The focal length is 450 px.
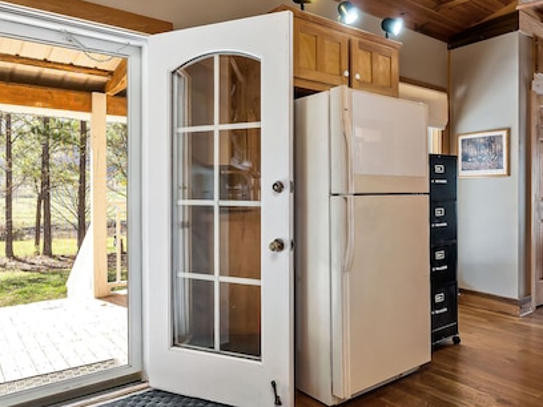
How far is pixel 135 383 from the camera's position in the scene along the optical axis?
2747 mm

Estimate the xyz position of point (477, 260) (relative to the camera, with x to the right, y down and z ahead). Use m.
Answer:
(2.07, 0.57, 4.30)

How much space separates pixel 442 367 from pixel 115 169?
2.46m

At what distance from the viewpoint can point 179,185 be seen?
2615mm

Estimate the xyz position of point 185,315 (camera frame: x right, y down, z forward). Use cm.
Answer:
(-48, 64, 263)

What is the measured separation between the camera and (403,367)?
2625mm

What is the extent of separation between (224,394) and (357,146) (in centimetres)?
149

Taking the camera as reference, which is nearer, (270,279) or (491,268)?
(270,279)

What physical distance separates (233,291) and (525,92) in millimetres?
3377

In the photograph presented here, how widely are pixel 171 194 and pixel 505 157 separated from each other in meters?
3.15

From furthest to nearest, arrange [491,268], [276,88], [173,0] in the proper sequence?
1. [491,268]
2. [173,0]
3. [276,88]

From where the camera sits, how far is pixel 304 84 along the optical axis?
2.62 metres

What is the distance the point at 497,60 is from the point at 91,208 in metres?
3.77

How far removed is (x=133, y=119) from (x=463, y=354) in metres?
2.69

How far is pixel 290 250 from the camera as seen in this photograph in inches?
90.0

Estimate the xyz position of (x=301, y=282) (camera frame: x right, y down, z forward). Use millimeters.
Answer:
(178, 449, 2554)

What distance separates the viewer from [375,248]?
2463 millimetres

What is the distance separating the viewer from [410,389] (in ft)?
8.38

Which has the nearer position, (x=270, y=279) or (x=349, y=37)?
(x=270, y=279)

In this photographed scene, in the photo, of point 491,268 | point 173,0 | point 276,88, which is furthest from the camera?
point 491,268

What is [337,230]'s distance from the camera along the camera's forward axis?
2342 mm

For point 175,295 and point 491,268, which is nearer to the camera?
point 175,295

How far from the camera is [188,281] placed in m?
2.61
